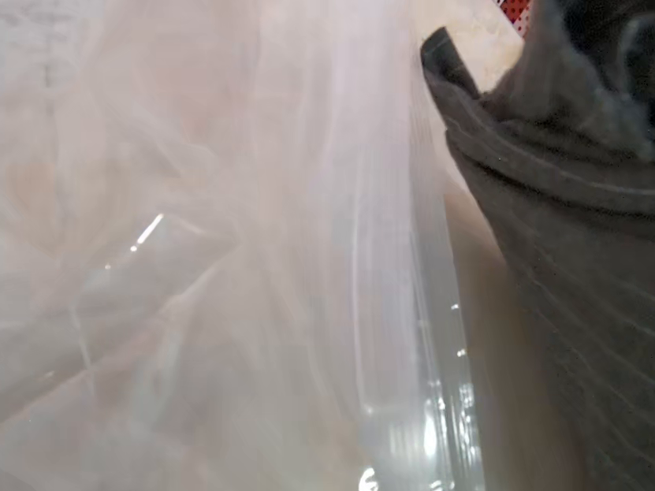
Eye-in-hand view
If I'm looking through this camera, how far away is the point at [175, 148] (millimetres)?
It's roughly 207 mm from the lens.
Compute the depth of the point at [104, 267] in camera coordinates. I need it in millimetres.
179 mm, roughly.
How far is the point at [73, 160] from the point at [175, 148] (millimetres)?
Looks like 33 mm.
